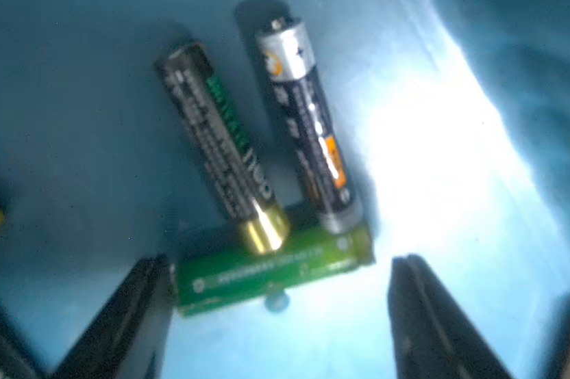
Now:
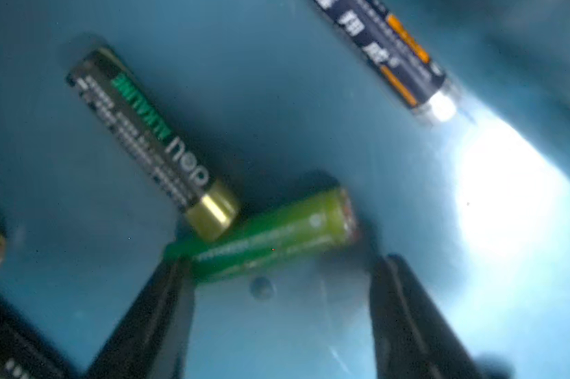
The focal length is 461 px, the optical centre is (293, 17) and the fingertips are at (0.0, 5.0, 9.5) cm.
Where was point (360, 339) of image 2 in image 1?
[363, 355]
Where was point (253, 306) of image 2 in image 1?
[267, 319]
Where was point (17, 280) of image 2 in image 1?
[5, 267]
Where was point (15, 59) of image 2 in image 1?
[84, 31]
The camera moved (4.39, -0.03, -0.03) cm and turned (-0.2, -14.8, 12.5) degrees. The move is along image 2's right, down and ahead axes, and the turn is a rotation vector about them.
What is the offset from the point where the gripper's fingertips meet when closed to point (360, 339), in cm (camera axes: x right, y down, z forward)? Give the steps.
Same point in image 1: (363, 355)
Lens distortion: small
Without the rotation = (363, 355) rotated by (0.2, 14.8, -12.5) degrees = (573, 347)
Disparity in x = 573 - 360 = 213 px
Pixels from centre = 573 - 293 = 280 px
Depth = (focal length × move right - pixels from centre × move ahead) / disparity = (461 × 4.39 - 280 × (-0.03)) / 213 = (2023.79 - (-8.4)) / 213 = 2032.19 / 213 = 9.5 cm
Right of the camera ≈ 1.4 cm
Down from the camera ≈ 6.3 cm
From the fingertips = (right, down, depth) - fingertips = (1.4, 6.3, 9.5) - (0.0, 5.0, 9.5) = (1.4, 1.3, 0.0) cm
Between the fingers? maybe
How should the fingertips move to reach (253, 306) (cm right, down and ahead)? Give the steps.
Same point in image 1: (267, 319)
Lens distortion: small
Without the rotation = (267, 319) rotated by (0.2, 14.8, -12.5) degrees = (456, 313)
Disparity in x = 456 - 253 = 203 px
Pixels from centre = 456 - 293 = 163 px
Depth = (focal length × move right - pixels from centre × move ahead) / disparity = (461 × 4.39 - 163 × (-0.03)) / 203 = (2023.79 - (-4.89)) / 203 = 2028.68 / 203 = 10.0 cm
Right of the camera ≈ -0.9 cm
Down from the camera ≈ 5.9 cm
From the fingertips = (right, down, depth) - fingertips = (-0.9, 5.9, 10.0) - (0.0, 5.0, 9.5) = (-0.9, 0.9, 0.5) cm
Between the fingers? yes
